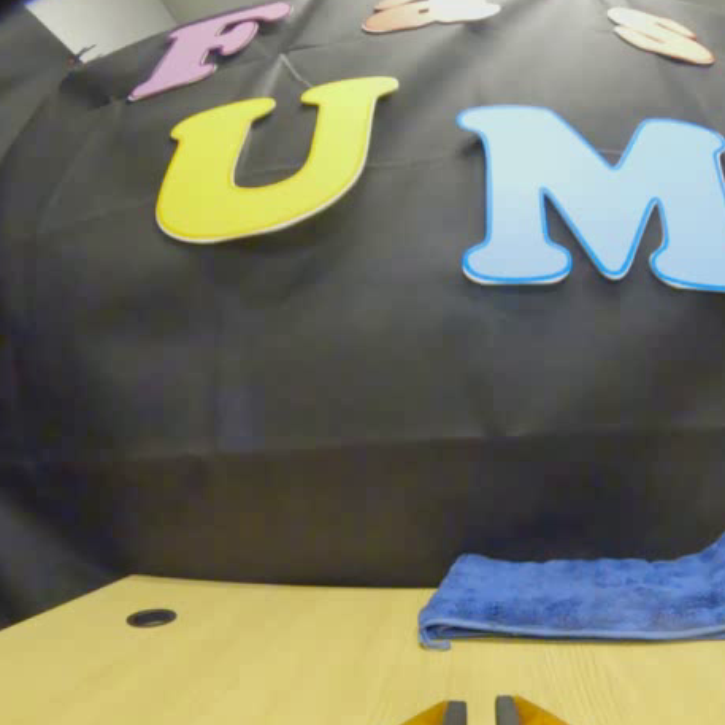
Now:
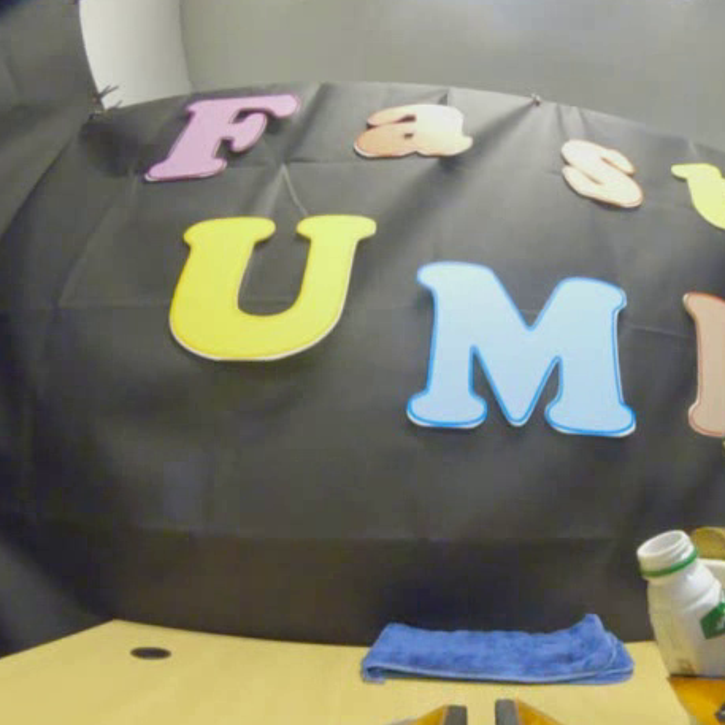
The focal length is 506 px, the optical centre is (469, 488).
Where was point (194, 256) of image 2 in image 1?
[182, 148]
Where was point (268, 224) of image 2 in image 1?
[268, 102]
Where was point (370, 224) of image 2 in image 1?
[390, 81]
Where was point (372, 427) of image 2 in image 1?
[416, 294]
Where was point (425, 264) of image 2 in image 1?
[467, 110]
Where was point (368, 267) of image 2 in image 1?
[393, 125]
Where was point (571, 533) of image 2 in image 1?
[697, 422]
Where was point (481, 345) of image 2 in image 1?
[553, 186]
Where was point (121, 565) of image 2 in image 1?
[130, 509]
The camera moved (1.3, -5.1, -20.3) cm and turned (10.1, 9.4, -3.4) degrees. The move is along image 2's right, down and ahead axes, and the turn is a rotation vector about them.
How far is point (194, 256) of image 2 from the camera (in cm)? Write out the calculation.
Match in image 1: (182, 148)
Lens distortion: too large to triangulate
Depth by eye ≈ 72.8 cm
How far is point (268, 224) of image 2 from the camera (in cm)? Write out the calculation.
Match in image 1: (268, 102)
Lens distortion: too large to triangulate
Depth by eye ≈ 75.3 cm
